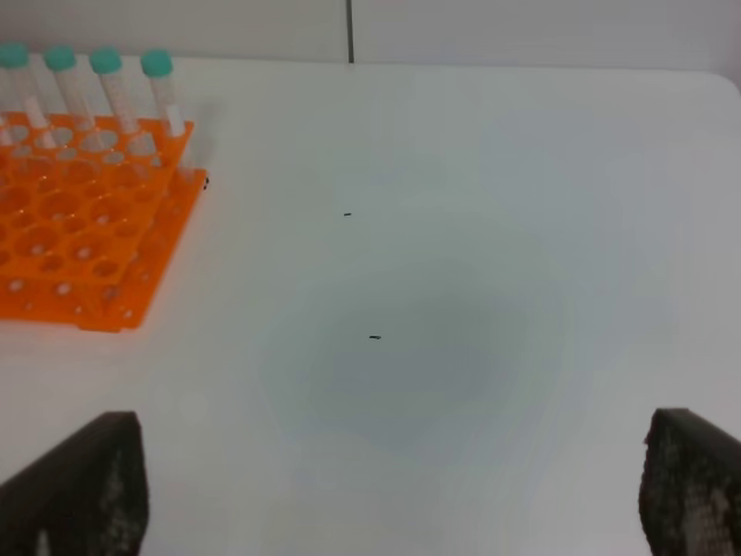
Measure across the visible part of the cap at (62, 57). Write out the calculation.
True size ~ 2.0 cm
Endpoints: (46, 61), (75, 54)
Size in the image = sqrt((75 - 46)**2 + (61 - 54)**2) = 30 px
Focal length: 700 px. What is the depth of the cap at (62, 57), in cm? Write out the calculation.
Depth = focal length * true size / size in the image = 700 * 2.0 / 30 = 46.7 cm
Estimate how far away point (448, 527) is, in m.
0.39
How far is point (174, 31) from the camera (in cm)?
67.5
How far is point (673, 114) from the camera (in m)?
0.62
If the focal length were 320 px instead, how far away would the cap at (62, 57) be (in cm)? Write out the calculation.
Depth = focal length * true size / size in the image = 320 * 2.0 / 30 = 21.3 cm
